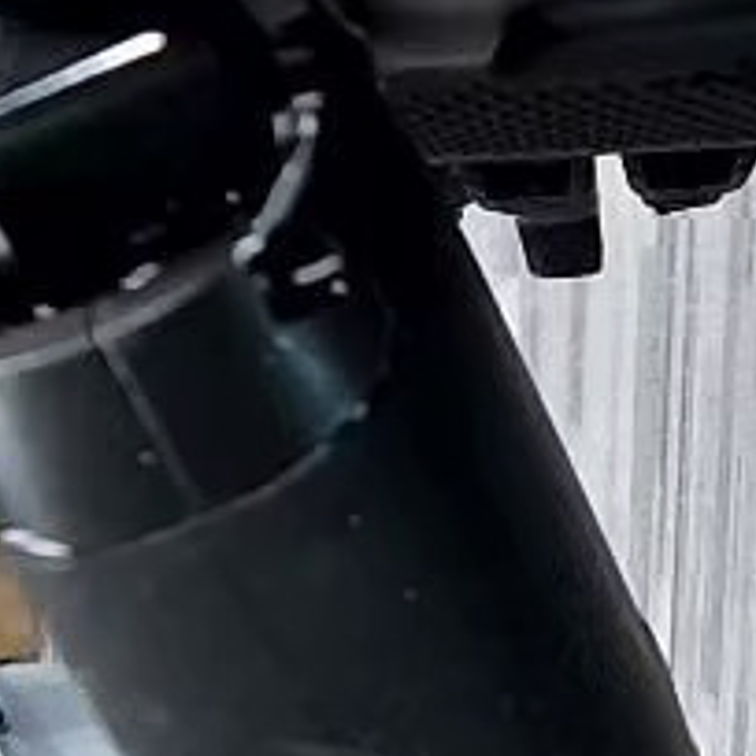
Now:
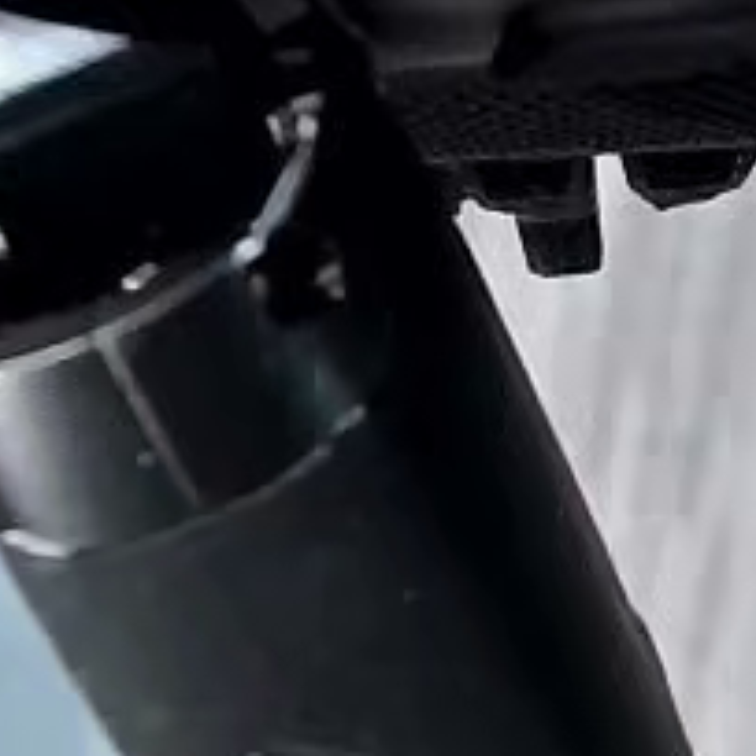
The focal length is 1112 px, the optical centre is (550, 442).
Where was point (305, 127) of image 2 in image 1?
on the gripper
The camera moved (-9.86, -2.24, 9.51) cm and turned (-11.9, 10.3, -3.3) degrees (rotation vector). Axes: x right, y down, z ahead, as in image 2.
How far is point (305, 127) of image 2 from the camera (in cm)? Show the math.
In image 1: it moves with the camera, so can't triangulate
Estimated depth: about 6.1 cm
